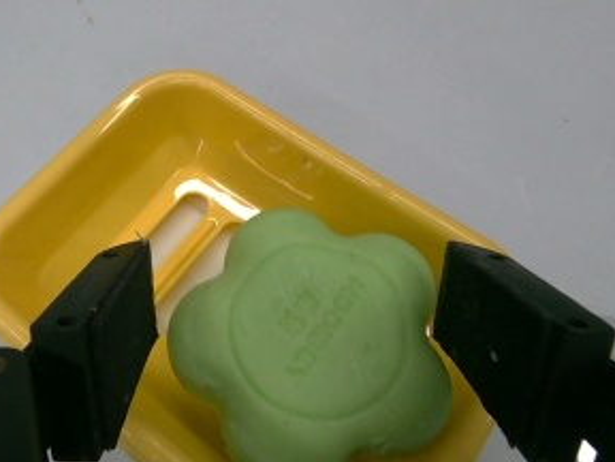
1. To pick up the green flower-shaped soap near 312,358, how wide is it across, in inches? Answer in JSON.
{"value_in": 2.1}
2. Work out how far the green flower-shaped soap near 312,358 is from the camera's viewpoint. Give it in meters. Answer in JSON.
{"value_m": 0.096}
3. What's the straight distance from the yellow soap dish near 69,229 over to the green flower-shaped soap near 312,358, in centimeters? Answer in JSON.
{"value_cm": 8.3}
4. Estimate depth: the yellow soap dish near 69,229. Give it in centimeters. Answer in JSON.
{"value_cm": 13.6}
